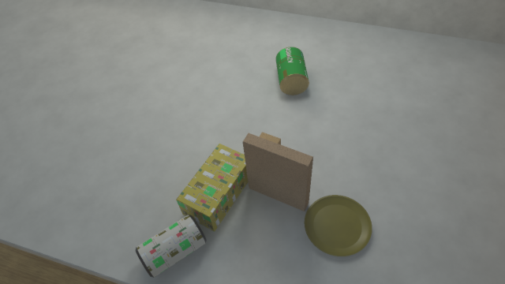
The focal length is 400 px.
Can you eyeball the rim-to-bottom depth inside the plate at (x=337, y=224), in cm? 0.8 cm.
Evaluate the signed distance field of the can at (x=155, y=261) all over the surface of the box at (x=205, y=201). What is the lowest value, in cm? 0.6 cm.
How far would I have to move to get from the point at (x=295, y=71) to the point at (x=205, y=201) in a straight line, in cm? 40.1 cm.
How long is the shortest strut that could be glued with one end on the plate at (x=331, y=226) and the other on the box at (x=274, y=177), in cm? 0.5 cm.
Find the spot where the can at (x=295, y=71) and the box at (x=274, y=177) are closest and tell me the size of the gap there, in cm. 25.7 cm.
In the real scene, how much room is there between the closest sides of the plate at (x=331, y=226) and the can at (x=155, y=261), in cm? 19.6 cm.
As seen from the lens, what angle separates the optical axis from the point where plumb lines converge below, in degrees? 37 deg.
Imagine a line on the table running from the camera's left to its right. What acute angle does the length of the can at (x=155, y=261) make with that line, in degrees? 35 deg.
